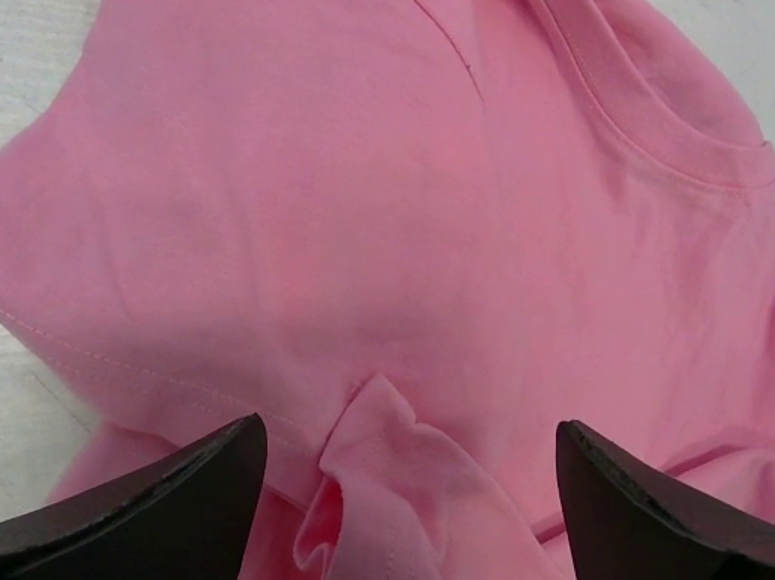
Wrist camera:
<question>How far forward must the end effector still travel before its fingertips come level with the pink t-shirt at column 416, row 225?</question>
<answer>Approximately 8.9 cm.</answer>
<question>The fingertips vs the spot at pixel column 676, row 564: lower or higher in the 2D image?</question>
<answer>Higher.</answer>
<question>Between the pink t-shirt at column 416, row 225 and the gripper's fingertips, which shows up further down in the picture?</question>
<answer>The gripper's fingertips.</answer>
